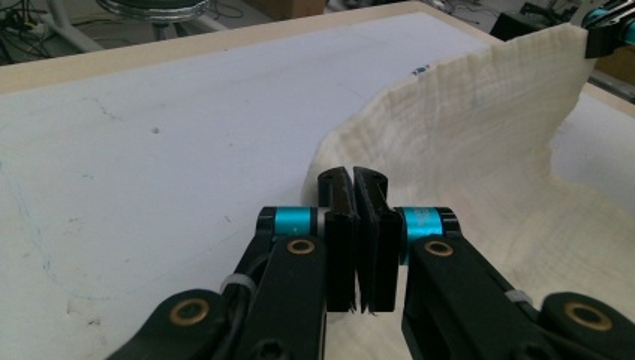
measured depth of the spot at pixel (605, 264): 24.2 centimetres
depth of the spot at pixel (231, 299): 6.3 centimetres
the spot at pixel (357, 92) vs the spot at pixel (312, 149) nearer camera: the spot at pixel (312, 149)
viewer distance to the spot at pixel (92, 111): 25.4 centimetres
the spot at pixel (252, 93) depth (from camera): 30.9 centimetres
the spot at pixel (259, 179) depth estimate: 23.7 centimetres
